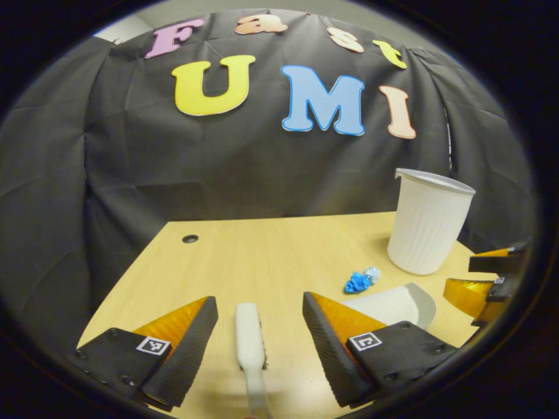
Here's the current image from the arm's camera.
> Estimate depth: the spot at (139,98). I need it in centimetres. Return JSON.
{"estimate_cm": 45.4}
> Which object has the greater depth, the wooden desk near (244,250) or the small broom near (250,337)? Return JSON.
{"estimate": "wooden desk"}
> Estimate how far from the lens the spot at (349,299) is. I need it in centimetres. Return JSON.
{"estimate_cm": 32.9}
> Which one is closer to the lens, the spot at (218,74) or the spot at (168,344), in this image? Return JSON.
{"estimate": "spot at (168,344)"}
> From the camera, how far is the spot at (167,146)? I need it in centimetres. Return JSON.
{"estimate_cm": 55.2}
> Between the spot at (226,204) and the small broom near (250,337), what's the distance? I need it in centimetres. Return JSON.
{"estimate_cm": 54.2}
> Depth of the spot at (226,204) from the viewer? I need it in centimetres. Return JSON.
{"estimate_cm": 66.5}
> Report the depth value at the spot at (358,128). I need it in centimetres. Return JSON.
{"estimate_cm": 64.3}
